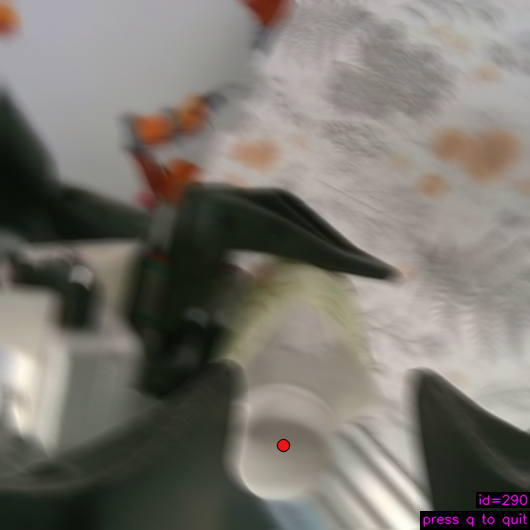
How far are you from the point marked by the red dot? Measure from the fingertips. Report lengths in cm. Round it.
2 centimeters.
